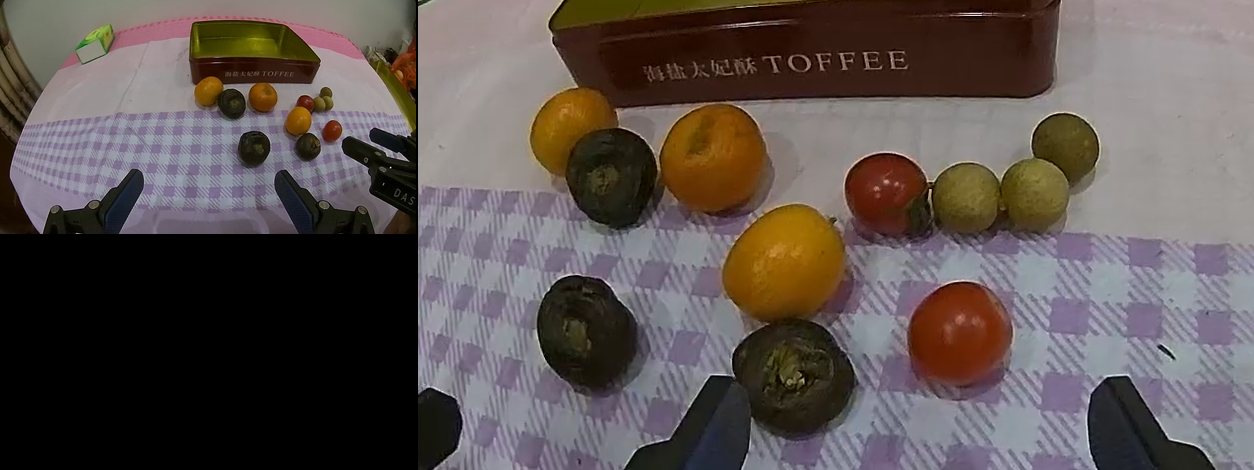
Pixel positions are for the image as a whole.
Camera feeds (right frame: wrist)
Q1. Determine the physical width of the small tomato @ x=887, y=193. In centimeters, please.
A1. It's about 3cm across.

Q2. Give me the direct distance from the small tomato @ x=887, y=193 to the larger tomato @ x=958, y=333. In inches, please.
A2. Roughly 2in.

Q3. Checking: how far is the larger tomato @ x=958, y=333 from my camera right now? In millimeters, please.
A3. Close to 165mm.

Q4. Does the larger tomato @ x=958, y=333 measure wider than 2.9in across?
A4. No.

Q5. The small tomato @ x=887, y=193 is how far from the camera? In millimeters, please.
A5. Maybe 200mm.

